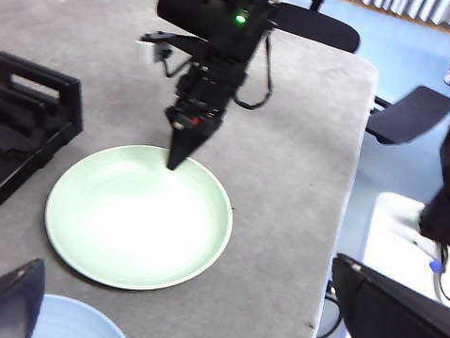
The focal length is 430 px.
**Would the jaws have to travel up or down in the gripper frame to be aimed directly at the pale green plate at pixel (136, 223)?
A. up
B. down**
B

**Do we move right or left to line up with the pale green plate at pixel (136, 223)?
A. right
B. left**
B

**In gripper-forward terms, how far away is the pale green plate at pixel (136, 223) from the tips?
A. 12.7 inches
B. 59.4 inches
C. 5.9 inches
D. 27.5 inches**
A

